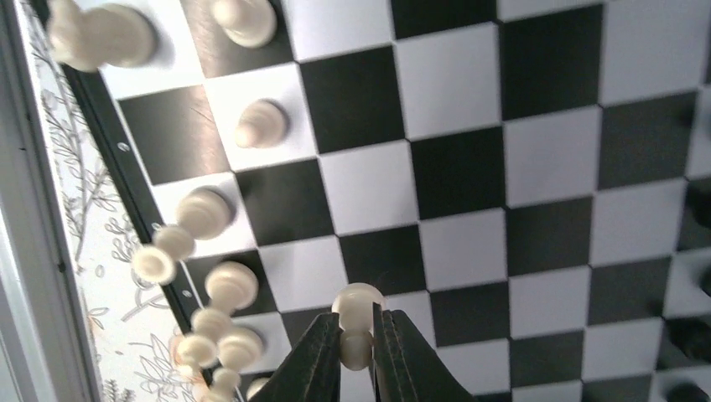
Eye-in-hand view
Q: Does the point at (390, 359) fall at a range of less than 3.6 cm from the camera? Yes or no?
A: no
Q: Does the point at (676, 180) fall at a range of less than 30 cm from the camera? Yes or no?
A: yes
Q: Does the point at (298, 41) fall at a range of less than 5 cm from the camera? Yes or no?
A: no
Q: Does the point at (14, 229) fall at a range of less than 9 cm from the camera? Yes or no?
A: no
